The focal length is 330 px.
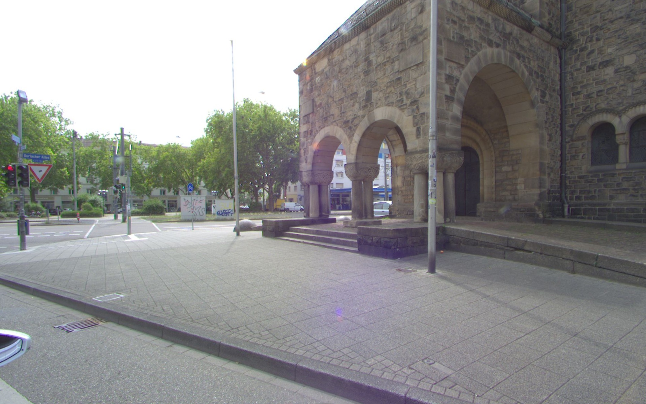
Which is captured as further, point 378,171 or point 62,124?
point 62,124

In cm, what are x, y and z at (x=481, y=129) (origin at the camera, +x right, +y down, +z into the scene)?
(620, -297, 1292)

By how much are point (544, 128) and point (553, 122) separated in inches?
29.7

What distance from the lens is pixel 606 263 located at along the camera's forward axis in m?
5.23

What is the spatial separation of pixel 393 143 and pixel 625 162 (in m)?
8.69

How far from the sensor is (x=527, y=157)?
455 inches

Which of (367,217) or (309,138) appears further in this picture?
(309,138)

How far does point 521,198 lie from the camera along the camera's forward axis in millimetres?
11750

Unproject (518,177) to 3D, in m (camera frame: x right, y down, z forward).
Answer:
(6.98, -1.04, 11.80)

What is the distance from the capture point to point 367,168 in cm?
1116

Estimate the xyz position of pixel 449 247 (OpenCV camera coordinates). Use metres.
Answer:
(3.10, 0.94, 8.11)

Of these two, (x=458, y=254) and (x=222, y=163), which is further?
(x=222, y=163)

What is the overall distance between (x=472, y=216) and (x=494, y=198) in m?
1.95

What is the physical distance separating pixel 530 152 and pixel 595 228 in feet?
10.1

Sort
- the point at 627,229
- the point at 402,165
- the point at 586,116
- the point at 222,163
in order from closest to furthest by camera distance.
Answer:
the point at 627,229
the point at 586,116
the point at 402,165
the point at 222,163

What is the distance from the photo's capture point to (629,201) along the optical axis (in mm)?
10621

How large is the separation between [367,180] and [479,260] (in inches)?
200

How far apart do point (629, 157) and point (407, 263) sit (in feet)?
31.4

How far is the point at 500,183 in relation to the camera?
12.4 meters

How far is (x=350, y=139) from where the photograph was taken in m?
11.1

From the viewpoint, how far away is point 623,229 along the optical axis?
368 inches

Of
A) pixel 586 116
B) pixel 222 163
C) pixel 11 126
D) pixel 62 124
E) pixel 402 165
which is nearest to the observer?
pixel 586 116

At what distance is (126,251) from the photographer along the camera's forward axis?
1010cm
